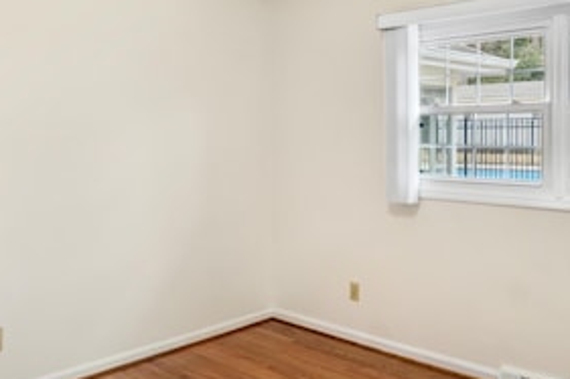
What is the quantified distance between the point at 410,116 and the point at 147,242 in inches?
71.1

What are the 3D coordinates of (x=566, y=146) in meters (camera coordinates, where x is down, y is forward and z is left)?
(-0.21, 2.89, -1.44)

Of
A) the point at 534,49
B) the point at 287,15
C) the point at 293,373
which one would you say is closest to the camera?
the point at 534,49

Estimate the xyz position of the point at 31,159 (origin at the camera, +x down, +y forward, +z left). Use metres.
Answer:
(-0.18, 3.49, 1.32)

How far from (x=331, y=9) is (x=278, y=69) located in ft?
2.15

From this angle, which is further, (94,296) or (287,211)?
(287,211)

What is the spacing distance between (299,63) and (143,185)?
1.34 m

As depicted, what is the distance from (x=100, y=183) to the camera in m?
3.76

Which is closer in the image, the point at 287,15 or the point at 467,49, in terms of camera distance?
the point at 467,49

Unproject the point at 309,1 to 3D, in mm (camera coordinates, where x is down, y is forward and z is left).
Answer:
(-1332, 4185, -182)

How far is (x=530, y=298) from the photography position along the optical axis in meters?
3.08

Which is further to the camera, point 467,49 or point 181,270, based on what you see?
point 181,270

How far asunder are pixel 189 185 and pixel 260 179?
1.94 feet

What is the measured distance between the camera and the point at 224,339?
4258mm

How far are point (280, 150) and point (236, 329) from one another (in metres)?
1.29

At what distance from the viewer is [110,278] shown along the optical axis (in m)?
3.84

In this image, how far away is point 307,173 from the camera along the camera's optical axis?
14.2 feet

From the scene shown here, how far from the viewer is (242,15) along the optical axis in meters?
4.32

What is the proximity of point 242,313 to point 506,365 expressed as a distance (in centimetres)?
197

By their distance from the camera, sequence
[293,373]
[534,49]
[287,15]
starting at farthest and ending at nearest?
[287,15] > [293,373] > [534,49]

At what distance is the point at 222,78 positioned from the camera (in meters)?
4.24

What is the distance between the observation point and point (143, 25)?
12.6 feet

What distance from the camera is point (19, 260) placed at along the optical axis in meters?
3.51
